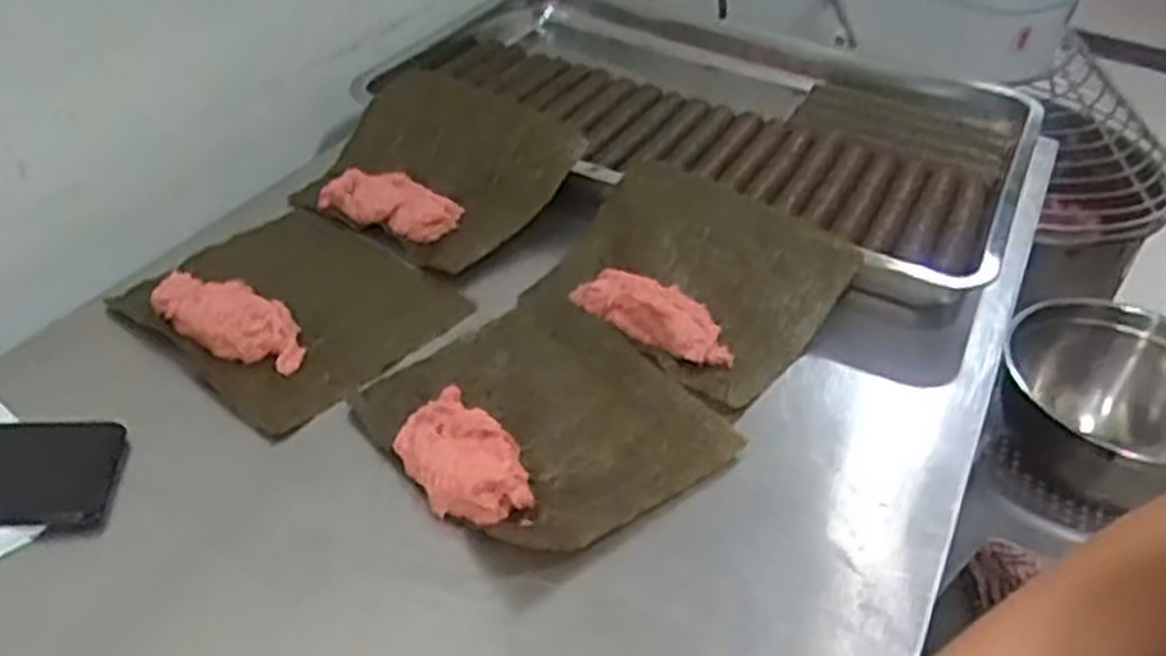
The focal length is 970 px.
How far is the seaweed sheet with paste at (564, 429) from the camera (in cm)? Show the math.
Opposite edges: (354, 401), (745, 444)
Physical size ≈ 25.6 cm
Size in pixels = √((745 - 354)² + (444 - 401)²) = 393 px
Distance from the camera = focal length × physical size / size in pixels = 970 × 25.6 / 393 = 63.2 cm
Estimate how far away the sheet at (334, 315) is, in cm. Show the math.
Opposite edges: (108, 303), (473, 308)
Physical size ≈ 26.8 cm
Size in pixels = √((473 - 108)² + (308 - 303)²) = 365 px
Distance from the camera = focal length × physical size / size in pixels = 970 × 26.8 / 365 = 71.2 cm
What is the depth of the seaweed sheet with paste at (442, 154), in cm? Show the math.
Opposite edges: (292, 203), (584, 141)
Physical size ≈ 25.6 cm
Size in pixels = √((584 - 292)² + (203 - 141)²) = 299 px
Distance from the camera = focal length × physical size / size in pixels = 970 × 25.6 / 299 = 83.1 cm
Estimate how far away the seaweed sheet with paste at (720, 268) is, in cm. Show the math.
Opposite edges: (588, 225), (809, 341)
Physical size ≈ 19.1 cm
Size in pixels = √((809 - 588)² + (341 - 225)²) = 250 px
Distance from the camera = focal length × physical size / size in pixels = 970 × 19.1 / 250 = 74.1 cm
